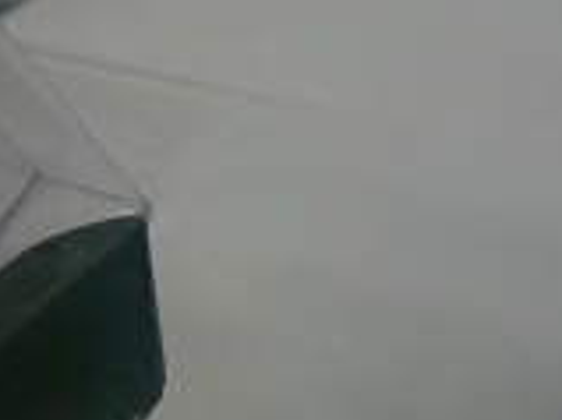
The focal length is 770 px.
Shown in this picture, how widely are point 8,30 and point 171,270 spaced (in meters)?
0.131

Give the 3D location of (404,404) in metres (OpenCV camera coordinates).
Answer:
(0.028, 0.044, 0.171)

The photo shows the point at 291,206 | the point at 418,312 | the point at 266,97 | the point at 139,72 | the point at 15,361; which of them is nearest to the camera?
the point at 15,361

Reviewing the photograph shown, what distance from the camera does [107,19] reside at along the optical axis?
0.924ft

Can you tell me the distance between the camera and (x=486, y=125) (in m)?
0.204

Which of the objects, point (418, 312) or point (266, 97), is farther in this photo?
point (266, 97)

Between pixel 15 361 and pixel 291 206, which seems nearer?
pixel 15 361

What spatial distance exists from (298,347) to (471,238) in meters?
0.050

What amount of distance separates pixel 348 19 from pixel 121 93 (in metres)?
0.075

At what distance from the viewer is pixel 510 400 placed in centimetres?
16.3

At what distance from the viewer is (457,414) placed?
166 mm

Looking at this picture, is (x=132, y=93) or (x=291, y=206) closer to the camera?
(x=291, y=206)

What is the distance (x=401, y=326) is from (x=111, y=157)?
11.0cm

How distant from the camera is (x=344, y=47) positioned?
23.8 centimetres

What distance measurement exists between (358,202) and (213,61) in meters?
0.077

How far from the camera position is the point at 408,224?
19.6 cm

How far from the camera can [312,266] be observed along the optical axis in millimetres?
199

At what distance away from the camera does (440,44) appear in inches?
8.90

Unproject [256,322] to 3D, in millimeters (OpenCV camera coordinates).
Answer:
(-5, 28, 196)

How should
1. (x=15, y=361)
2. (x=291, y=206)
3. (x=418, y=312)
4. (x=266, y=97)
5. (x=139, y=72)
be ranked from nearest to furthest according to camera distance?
(x=15, y=361), (x=418, y=312), (x=291, y=206), (x=266, y=97), (x=139, y=72)

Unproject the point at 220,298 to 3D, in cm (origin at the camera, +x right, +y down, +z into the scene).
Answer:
(-1.4, 2.2, 20.3)

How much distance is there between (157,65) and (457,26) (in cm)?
9.7

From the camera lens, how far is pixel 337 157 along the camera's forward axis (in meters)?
0.216
